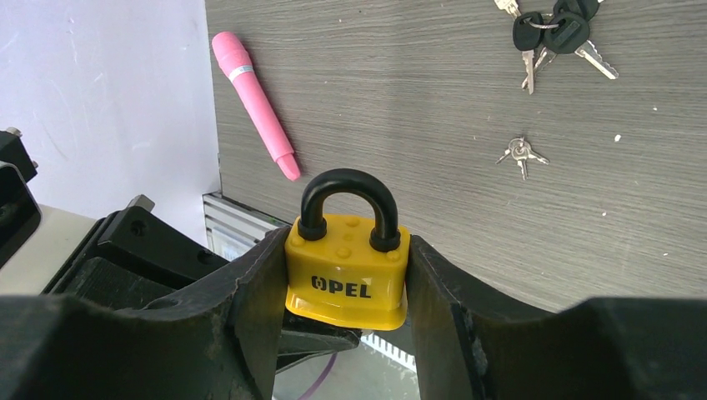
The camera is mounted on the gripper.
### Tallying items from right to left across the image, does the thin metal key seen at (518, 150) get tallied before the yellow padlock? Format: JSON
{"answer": "yes"}

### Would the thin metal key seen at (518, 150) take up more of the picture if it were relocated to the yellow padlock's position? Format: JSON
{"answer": "yes"}

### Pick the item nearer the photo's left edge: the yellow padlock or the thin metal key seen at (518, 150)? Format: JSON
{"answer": "the yellow padlock"}

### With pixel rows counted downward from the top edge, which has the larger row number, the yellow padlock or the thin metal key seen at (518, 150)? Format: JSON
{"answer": "the yellow padlock"}

